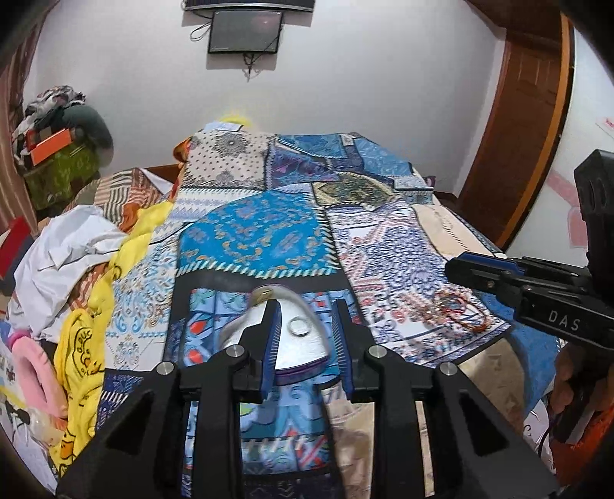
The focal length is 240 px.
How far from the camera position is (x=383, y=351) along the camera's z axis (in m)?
0.076

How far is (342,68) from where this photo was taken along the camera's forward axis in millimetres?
1159

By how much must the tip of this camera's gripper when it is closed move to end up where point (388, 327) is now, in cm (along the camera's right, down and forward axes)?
(7.9, 4.3, 8.2)

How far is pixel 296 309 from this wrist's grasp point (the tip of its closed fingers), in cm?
10.5

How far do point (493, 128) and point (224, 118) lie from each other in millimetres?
2182

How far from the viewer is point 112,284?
0.812 ft

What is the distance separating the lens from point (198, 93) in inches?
42.33

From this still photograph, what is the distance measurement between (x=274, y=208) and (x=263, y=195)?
5.0 cm

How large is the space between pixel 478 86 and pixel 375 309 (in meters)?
2.323

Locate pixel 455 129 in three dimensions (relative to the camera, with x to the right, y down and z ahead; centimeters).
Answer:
(129.4, -103.8, 157.5)

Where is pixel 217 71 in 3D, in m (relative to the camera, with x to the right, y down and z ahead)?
(-0.527, -1.024, 1.017)

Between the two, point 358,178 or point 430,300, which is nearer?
point 430,300

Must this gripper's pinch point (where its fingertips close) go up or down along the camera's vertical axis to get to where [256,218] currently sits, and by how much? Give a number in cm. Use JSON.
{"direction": "up", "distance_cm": 8.0}

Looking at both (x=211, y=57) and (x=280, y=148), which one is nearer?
(x=280, y=148)

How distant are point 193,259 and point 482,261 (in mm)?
303

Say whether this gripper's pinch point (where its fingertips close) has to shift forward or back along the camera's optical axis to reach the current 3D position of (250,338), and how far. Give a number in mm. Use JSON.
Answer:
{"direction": "back", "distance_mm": 40}

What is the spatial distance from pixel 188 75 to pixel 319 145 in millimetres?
992

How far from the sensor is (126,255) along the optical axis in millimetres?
332

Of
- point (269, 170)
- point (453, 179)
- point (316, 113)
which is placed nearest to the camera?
point (269, 170)

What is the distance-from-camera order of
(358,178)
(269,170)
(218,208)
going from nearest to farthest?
(218,208), (358,178), (269,170)

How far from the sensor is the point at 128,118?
3.286 ft

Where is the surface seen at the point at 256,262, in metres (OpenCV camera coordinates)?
(-0.067, 0.020, 0.305)

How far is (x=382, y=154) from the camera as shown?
78.3cm

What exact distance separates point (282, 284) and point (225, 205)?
6.81 inches

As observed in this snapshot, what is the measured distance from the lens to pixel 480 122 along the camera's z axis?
152.8 cm

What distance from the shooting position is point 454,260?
0.470ft

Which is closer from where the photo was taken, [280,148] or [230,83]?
[280,148]
